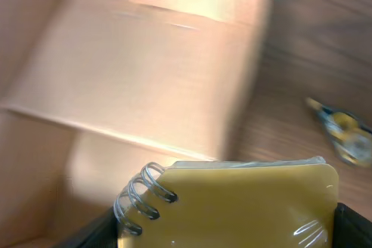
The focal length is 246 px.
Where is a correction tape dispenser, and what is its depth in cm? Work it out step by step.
Location: (348, 139)
Endpoints: (332, 142), (352, 116)
Apparent size = √((352 − 332)² + (142 − 116)²) = 33 px
Real size ≈ 3.7 cm
Depth = focal length × real size ÷ apparent size = 246 × 3.7 ÷ 33 = 27.6 cm
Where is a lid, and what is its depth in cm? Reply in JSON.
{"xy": [150, 68], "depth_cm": 21.4}
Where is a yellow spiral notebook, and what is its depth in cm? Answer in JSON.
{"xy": [233, 215], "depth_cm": 7.9}
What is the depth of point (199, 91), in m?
0.205
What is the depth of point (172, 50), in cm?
21.9
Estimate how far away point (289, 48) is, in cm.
30.2
